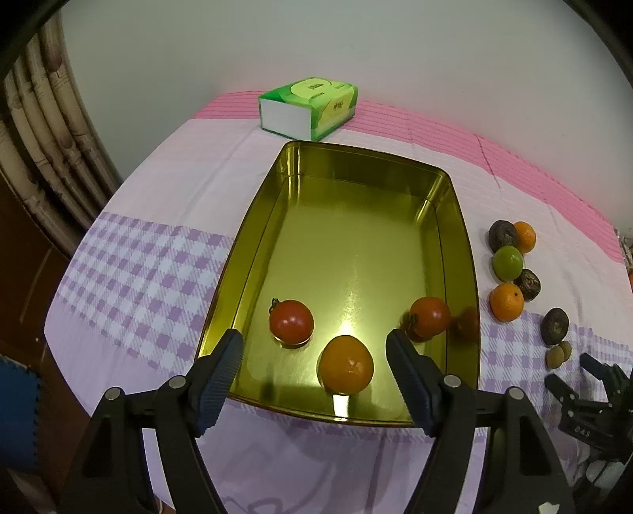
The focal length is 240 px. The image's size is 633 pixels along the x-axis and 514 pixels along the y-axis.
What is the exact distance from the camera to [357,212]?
24.3cm

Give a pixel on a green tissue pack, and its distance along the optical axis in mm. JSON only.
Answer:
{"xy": [308, 107], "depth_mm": 261}

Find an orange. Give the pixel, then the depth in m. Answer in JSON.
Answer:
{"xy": [345, 369], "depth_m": 0.140}

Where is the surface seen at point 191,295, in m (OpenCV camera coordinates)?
(-0.107, 0.024, 0.191)

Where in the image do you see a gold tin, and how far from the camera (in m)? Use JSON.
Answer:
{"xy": [355, 222], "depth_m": 0.236}

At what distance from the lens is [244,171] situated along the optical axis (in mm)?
273

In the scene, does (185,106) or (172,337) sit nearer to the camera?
(172,337)

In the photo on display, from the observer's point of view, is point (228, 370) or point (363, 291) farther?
point (363, 291)

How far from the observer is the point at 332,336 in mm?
181

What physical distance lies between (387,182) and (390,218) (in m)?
0.047

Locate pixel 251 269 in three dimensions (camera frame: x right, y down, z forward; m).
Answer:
(-0.055, 0.001, 0.204)

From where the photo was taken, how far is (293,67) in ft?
1.213

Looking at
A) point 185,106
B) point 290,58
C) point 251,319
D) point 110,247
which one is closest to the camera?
point 251,319

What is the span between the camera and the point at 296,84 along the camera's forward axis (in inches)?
11.48

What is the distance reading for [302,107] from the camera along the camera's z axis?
0.867 feet

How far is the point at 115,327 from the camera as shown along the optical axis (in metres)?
0.172

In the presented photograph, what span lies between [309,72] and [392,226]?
1.284ft

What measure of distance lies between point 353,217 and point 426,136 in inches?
10.26

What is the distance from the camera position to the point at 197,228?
0.227m
